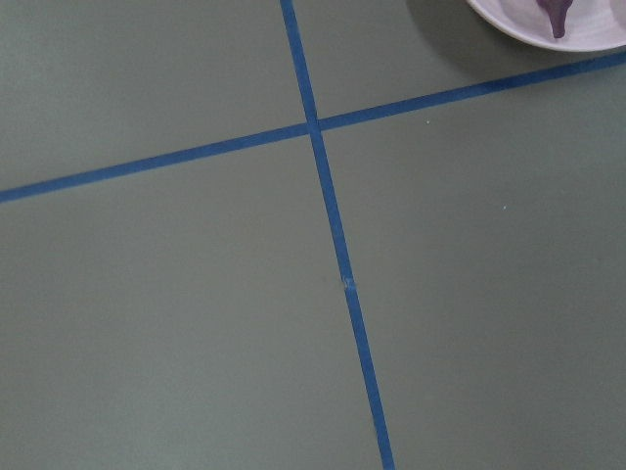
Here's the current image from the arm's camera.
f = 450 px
the surface at (15, 137) z-depth	15.1 inches
the surface at (407, 362) depth	15.2 inches
the surface at (454, 360) depth (from camera)	15.2 inches
